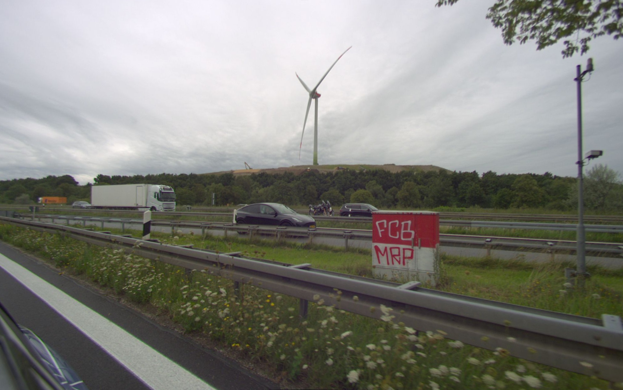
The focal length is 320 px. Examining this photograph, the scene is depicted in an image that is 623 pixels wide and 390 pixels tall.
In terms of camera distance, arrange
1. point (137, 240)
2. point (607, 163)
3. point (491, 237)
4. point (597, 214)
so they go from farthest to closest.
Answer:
point (607, 163) > point (597, 214) > point (137, 240) > point (491, 237)

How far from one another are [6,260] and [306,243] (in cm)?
851

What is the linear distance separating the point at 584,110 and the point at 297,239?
8057 millimetres

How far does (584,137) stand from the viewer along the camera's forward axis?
550 centimetres

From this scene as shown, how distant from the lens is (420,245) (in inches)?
264

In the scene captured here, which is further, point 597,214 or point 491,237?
point 597,214

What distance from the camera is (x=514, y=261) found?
787 cm

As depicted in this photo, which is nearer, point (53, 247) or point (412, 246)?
point (412, 246)

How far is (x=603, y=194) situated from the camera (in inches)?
1109

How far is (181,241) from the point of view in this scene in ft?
45.0

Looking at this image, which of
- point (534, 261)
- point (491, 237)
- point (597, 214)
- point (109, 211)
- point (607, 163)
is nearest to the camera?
point (534, 261)

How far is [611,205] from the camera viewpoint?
27.7 meters

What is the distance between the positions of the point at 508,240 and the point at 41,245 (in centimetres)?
1257

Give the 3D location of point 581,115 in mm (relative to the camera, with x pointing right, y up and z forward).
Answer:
(4729, 1310, 5566)

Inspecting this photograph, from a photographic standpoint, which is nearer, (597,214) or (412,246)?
(412,246)

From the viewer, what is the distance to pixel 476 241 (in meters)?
8.32

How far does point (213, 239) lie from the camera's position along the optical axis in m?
13.2

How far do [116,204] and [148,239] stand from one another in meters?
36.7

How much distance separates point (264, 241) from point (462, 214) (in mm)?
25640

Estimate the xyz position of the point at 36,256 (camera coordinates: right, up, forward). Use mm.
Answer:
(-7076, -1601, 8485)

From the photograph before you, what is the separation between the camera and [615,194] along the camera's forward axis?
27.9 m

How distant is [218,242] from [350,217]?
1234 cm

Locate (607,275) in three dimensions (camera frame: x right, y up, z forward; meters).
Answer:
(6.37, -1.67, 6.85)
